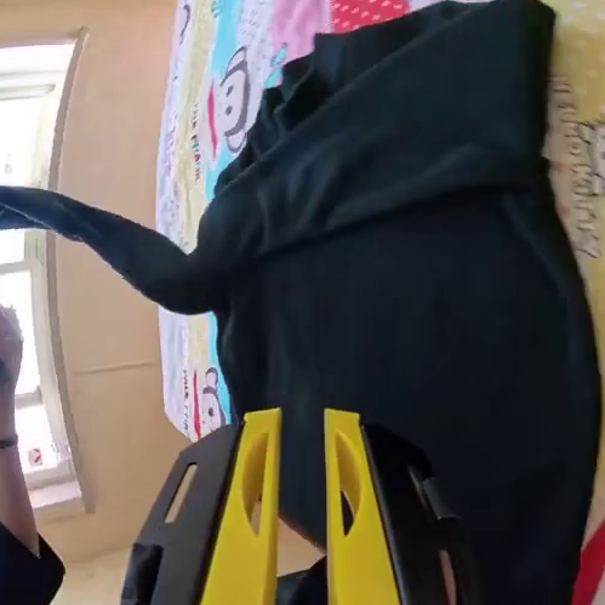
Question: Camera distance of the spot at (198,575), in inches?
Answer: 2.0 in

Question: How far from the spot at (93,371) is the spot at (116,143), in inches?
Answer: 34.5 in

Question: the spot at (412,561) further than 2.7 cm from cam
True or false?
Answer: true

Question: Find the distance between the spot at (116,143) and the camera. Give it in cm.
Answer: 111.1 cm

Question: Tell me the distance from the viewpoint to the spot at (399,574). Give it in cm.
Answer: 5.2 cm

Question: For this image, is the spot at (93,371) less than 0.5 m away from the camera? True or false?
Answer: false

